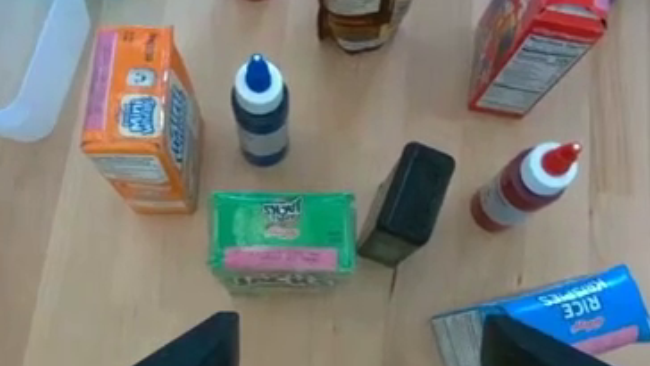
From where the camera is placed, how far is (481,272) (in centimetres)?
40.4

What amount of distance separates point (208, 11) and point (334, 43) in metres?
0.100

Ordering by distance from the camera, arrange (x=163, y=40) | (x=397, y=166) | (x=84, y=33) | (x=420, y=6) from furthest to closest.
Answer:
(x=420, y=6)
(x=84, y=33)
(x=397, y=166)
(x=163, y=40)

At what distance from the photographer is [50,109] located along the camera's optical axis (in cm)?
39.8

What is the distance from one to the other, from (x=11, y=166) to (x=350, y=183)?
9.47 inches

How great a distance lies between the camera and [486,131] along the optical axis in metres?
0.437

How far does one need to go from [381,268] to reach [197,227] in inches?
5.15

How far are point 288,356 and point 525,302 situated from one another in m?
0.169

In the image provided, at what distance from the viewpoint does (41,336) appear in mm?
368

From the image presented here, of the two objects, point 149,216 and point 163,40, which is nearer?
point 163,40

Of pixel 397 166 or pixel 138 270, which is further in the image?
pixel 138 270

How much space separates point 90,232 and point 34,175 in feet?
0.193

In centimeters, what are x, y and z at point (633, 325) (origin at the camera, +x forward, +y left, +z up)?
(27.0, -14.5, -6.7)

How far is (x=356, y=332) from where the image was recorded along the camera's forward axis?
0.385 meters

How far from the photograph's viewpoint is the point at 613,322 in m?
0.269

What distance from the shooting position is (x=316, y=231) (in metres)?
0.276

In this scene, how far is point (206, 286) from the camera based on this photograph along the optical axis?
387 mm

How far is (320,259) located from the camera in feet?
0.898

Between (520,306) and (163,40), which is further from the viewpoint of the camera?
(163,40)

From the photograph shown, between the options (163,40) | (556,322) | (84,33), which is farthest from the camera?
(84,33)

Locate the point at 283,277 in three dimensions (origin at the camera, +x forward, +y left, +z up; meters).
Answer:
(0.308, 0.023, -0.051)

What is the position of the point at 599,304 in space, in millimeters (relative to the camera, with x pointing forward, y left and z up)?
(271, -129, -57)

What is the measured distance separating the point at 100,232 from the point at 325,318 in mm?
166
